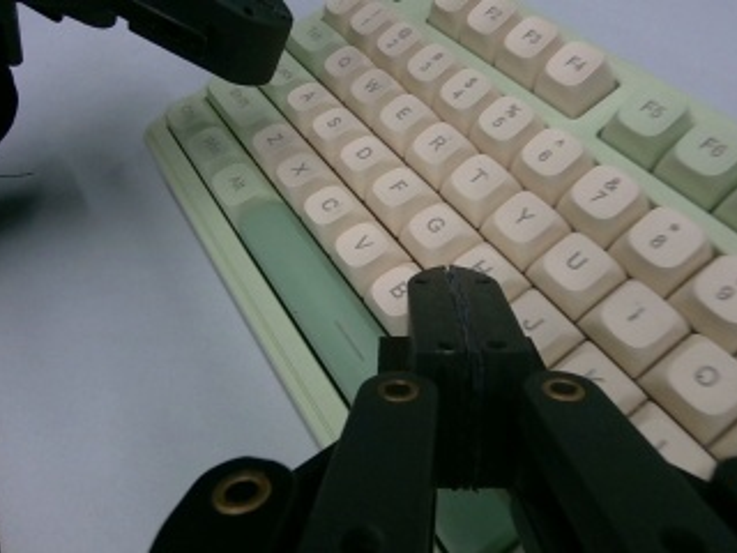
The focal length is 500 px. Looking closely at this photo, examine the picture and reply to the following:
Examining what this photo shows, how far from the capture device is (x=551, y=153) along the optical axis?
0.135 meters

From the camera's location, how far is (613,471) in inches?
1.98

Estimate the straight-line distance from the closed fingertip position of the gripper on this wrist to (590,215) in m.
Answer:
0.048

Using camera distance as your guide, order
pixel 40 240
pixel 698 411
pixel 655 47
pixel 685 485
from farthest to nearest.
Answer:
pixel 40 240 → pixel 655 47 → pixel 698 411 → pixel 685 485

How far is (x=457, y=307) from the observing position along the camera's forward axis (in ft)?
0.284

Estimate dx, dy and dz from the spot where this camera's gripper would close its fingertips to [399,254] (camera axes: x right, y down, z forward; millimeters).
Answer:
(-8, -12, 27)

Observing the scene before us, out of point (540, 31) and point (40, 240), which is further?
point (40, 240)

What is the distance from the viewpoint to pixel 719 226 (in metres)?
0.118

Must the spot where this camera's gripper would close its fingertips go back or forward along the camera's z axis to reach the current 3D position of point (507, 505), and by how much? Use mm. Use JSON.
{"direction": "back", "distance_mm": 20}

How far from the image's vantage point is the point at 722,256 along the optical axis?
4.24 inches

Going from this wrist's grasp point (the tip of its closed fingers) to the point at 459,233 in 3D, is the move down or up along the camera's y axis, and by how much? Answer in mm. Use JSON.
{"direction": "up", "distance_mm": 18}

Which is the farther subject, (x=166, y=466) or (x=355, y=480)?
(x=166, y=466)

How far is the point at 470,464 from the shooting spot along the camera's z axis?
0.074m

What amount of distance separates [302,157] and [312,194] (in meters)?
0.016

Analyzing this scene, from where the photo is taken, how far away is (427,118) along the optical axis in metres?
0.159

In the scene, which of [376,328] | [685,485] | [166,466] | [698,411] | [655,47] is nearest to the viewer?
[685,485]

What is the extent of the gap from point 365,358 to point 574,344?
0.050 meters

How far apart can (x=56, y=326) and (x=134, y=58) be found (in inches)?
6.29

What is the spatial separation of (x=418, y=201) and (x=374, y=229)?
15mm

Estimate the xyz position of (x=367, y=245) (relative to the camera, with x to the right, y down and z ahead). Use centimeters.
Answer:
(0.0, -0.9, 14.1)

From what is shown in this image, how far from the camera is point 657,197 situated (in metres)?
0.124

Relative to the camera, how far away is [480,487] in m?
0.073

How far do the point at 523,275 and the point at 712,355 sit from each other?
47 millimetres

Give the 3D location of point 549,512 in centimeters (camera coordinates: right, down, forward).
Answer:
(2.3, 3.0, 6.2)

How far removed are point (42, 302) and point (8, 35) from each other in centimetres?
9.9

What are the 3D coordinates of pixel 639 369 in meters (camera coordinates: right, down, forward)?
(0.061, 0.021, 0.107)

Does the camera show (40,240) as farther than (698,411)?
Yes
